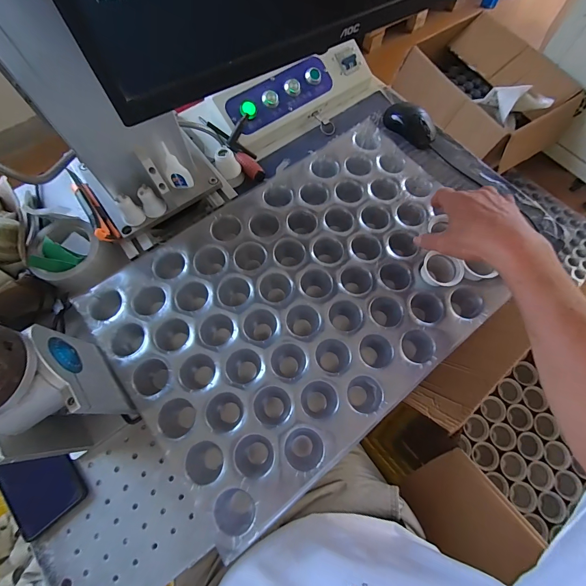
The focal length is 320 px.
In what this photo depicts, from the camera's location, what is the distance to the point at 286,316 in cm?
42.7

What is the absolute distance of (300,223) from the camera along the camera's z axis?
50.2 cm

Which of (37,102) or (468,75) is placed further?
(468,75)

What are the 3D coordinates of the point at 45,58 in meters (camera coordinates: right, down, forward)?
(-0.236, -0.224, 0.304)

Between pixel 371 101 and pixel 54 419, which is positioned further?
pixel 371 101

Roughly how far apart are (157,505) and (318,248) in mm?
394

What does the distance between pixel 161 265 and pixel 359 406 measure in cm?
34.1

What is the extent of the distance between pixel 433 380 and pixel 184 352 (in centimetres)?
46.6

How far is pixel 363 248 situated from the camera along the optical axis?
50.1 cm

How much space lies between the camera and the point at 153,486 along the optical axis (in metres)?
0.398

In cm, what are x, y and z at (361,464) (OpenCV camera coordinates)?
(12.0, 29.9, 55.8)

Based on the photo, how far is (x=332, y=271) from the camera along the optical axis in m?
0.456

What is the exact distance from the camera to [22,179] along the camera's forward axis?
0.357m

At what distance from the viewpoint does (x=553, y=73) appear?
4.452ft

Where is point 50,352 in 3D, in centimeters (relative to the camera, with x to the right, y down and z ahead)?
(-23.1, 5.7, 30.4)

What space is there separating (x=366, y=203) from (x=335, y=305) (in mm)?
176

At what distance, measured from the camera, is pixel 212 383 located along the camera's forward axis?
39.1 centimetres

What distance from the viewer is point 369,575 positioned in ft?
0.920

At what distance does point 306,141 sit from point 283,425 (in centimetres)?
50.6

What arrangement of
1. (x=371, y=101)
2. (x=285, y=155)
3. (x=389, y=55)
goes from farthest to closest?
1. (x=389, y=55)
2. (x=371, y=101)
3. (x=285, y=155)

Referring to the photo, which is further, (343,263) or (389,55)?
(389,55)

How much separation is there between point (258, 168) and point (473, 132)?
1.167 m

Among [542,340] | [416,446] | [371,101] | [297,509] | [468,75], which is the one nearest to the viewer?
[542,340]
